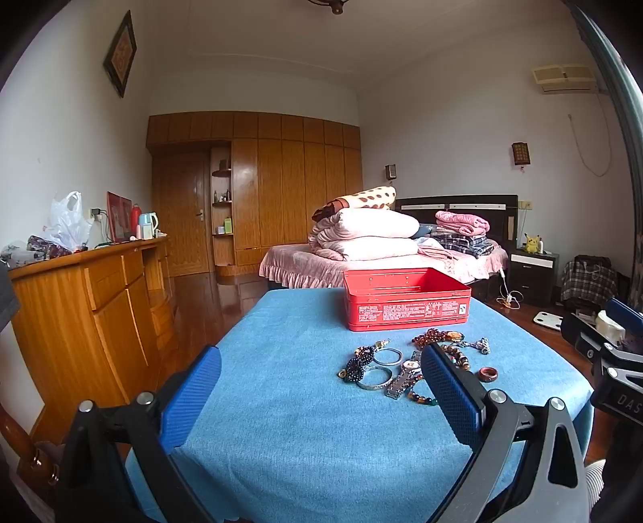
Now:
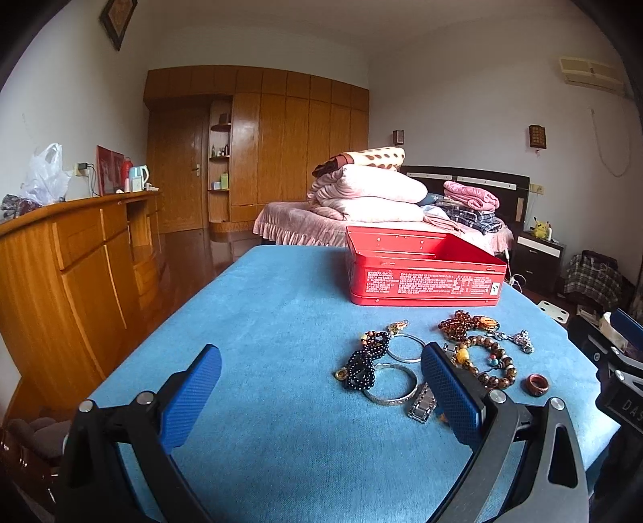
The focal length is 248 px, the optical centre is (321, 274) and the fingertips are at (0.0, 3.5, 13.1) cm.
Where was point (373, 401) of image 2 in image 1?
[363, 388]
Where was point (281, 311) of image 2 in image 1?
[297, 339]
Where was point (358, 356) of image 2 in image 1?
[352, 362]
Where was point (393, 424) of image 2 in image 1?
[376, 400]
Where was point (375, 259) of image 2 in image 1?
[364, 297]
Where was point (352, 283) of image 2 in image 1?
[349, 316]
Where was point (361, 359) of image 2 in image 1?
[355, 364]
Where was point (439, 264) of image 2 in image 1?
[415, 295]
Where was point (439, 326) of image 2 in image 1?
[413, 340]
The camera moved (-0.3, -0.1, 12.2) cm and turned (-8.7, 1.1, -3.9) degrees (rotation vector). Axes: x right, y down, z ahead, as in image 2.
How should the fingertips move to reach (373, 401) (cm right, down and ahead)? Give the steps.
Same point in image 1: (363, 388)
Lens distortion: large, but it mostly cancels out here
Without the rotation = (363, 388) rotated by (8.7, -1.1, 3.9) degrees = (350, 347)
Parallax in y = 347 − 401 = -54 px
Pixels from centre = 347 − 274 = 73 px
Depth = (focal length × move down − pixels from centre × move ahead) ÷ parallax = (248 × (-0.1) − 73 × 12.2) ÷ (-54) = (-24.8 − 890.6) ÷ (-54) = -915.4 ÷ (-54) = 17.0 cm
Right of the camera ≈ 4.0 cm
Down from the camera ≈ 9.8 cm
From the fingertips = (right, down, depth) − fingertips = (4.0, 9.8, 17.0) − (0.0, 3.5, 13.1) = (4.0, 6.3, 3.9) cm
Between the fingers? no
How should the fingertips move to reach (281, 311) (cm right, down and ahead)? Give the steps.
Same point in image 1: (297, 339)
Lens distortion: too large to triangulate
Depth by eye ≈ 30.7 cm
Right of the camera = (x − centre x) × depth ÷ focal length = (281 − 321) × 30.7 ÷ 248 = -5.0 cm
Down from the camera = (y − centre y) × depth ÷ focal length = (311 − 274) × 30.7 ÷ 248 = 4.6 cm
From the fingertips = (right, down, depth) − fingertips = (-5.0, 4.6, 30.7) − (0.0, 3.5, 13.1) = (-5.0, 1.1, 17.6) cm
Between the fingers? no
